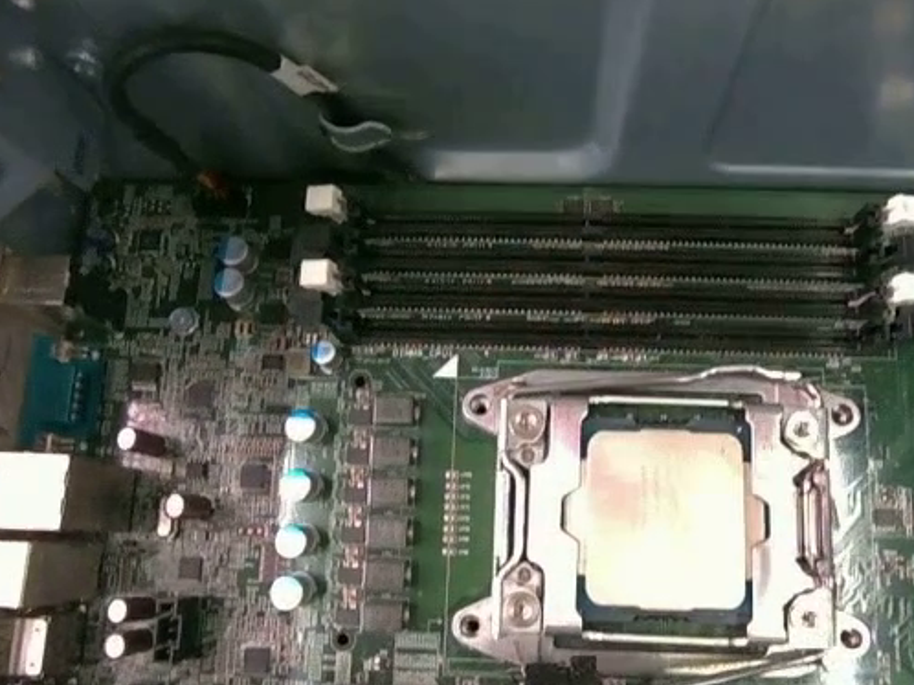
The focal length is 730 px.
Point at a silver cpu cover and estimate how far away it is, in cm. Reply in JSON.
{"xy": [643, 487], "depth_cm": 17.9}
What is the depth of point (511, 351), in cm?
19.4
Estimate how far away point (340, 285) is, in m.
0.182
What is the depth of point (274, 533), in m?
0.187
